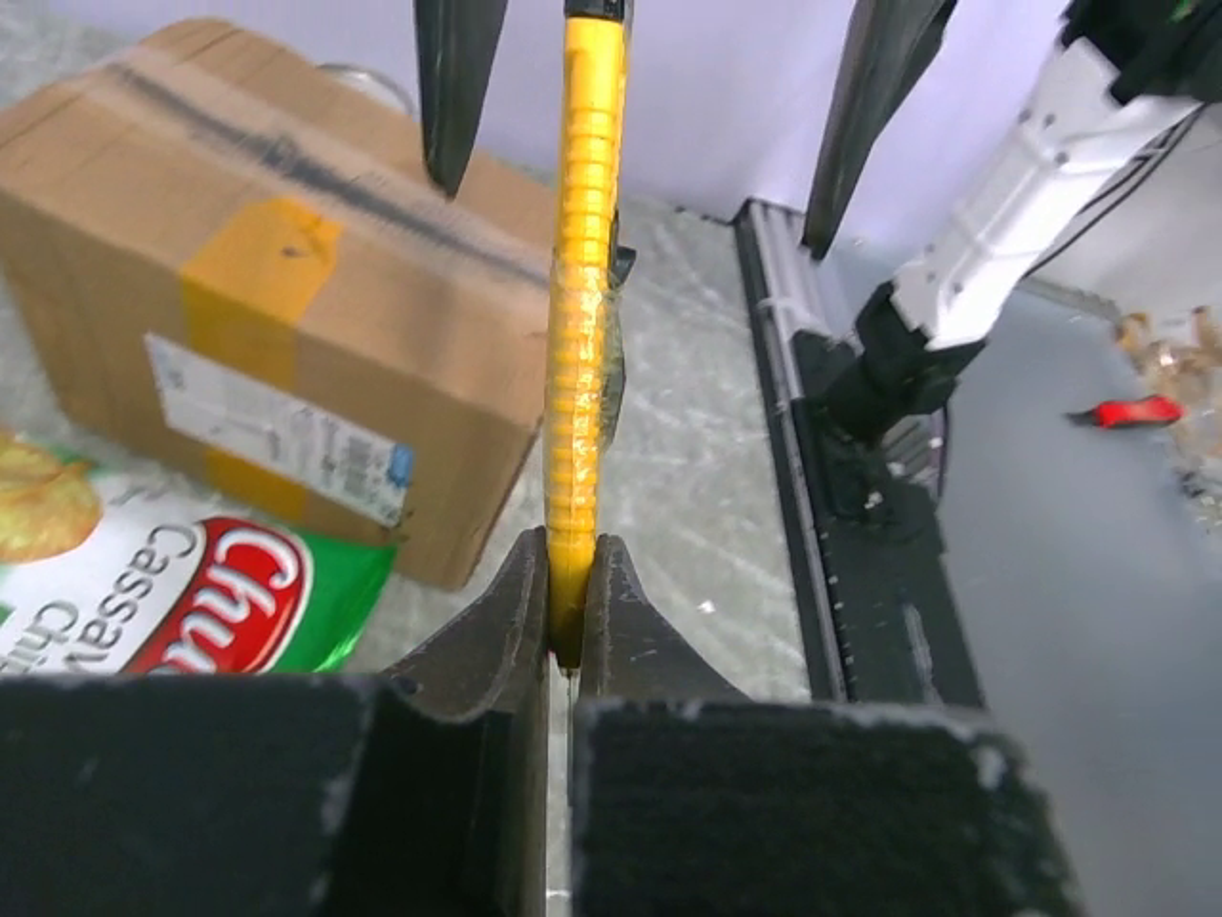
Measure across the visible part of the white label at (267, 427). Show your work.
True size ≈ 13.0 cm
Edge pixels: (156, 377), (404, 490)
Apparent size = √((404 − 156)² + (490 − 377)²) = 273 px
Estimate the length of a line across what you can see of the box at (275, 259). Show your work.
True size ≈ 22.6 cm
Edge pixels: (177, 467), (356, 91)
Apparent size = √((356 − 177)² + (467 − 91)²) = 416 px
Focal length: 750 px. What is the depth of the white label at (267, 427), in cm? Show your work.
Depth = focal length × true size / apparent size = 750 × 13.0 / 273 = 35.7 cm
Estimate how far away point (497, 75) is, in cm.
67.1
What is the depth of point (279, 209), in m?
0.322
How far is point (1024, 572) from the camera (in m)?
0.648
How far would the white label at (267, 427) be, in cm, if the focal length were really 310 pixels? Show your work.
Depth = focal length × true size / apparent size = 310 × 13.0 / 273 = 14.8 cm
